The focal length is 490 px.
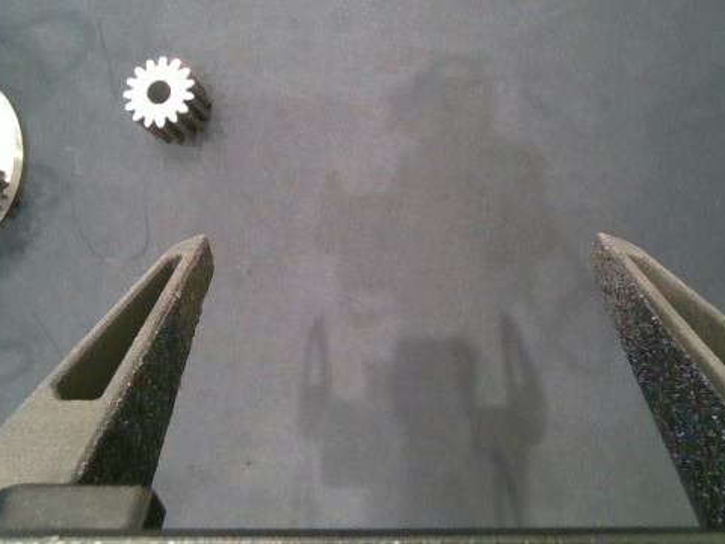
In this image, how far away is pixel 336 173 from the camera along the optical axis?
0.946 ft

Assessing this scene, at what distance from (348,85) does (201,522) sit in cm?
26.5

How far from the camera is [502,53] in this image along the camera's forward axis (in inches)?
11.38

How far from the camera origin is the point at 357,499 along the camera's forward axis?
0.264 m

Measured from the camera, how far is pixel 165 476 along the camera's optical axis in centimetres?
27.4

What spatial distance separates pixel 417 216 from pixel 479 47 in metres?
0.109

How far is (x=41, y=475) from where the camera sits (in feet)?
0.211

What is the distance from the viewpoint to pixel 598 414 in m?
0.259

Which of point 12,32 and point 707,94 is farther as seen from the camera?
point 12,32

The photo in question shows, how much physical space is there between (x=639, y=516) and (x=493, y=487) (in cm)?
7.4

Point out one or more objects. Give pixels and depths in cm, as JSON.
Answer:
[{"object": "smaller gear", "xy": [168, 103], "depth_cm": 27.4}]

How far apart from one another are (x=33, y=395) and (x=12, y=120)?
30.1 cm

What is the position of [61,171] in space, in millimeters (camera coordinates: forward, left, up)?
(303, 189, 63)

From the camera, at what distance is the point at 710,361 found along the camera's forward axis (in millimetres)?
81

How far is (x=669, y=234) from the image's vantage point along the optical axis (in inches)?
10.55

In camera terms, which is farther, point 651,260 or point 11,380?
point 11,380

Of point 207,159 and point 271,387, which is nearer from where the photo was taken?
point 271,387

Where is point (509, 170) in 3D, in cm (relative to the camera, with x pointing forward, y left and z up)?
(28.0, -8.4, 5.8)
